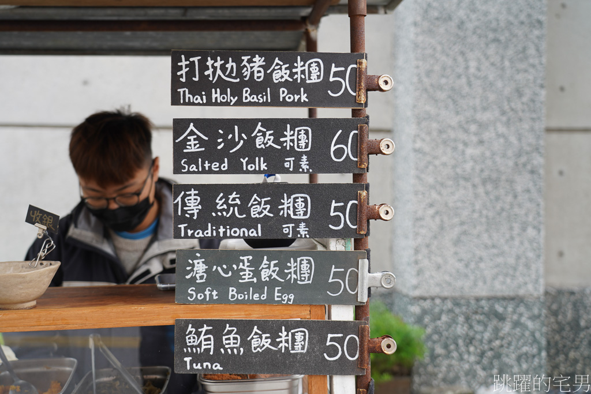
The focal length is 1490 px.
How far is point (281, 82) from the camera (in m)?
2.352
